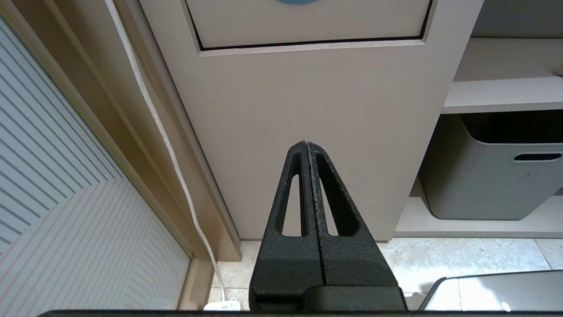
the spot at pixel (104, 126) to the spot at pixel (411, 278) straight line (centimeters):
71
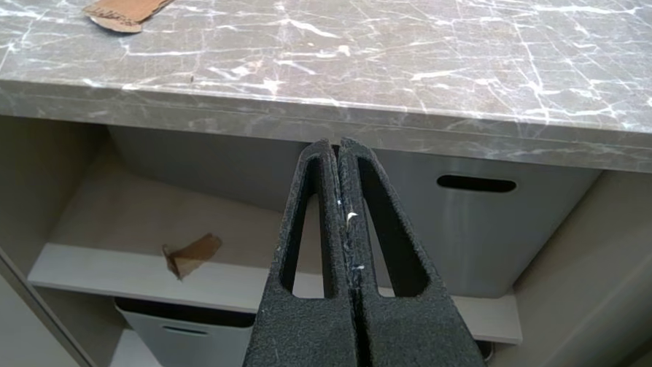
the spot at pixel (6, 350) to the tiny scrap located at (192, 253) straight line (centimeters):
47
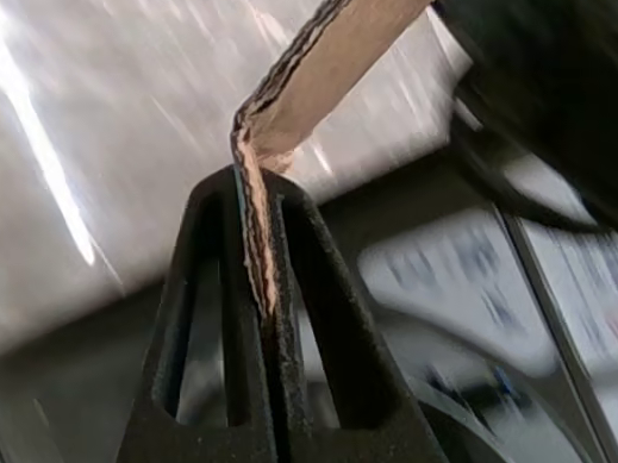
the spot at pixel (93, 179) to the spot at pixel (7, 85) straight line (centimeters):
5
